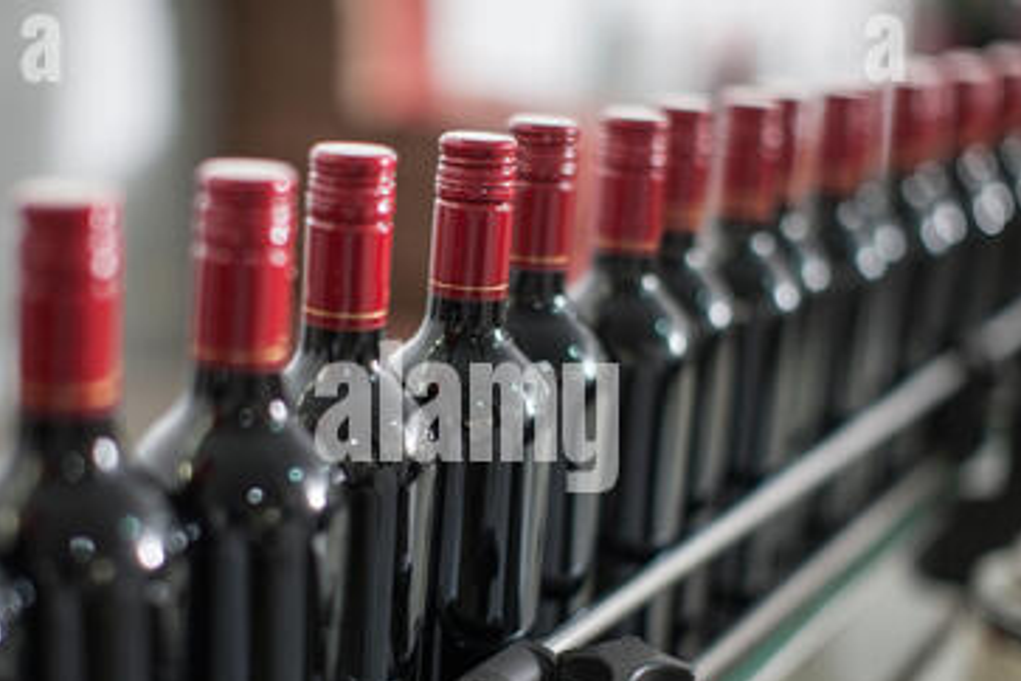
The red wine bottle at (367, 462) farther than the red foil capsule at (68, 299) by?
A) 0.016 m
B) 0.064 m
C) 0.032 m
D) 0.127 m
D) 0.127 m
Camera distance of the spot at (99, 237)?
A) 0.604 m
B) 0.308 m
A) 0.604 m
am i right that the spot at (423, 412) is further from camera than the spot at (738, 296)
A) Yes
B) No
B) No
How far away from the viewer does the spot at (296, 541) sit?
A) 0.390 m
B) 0.696 m
B) 0.696 m
Could you tell me how far apart the red wine bottle at (367, 462) and the red foil capsule at (68, 299) really are?
A) 0.080 m
B) 0.573 m
C) 0.154 m
D) 0.297 m
C) 0.154 m
The spot at (738, 296) is how far from the spot at (423, 412)?
A) 0.278 m
B) 0.145 m
C) 0.534 m
A) 0.278 m
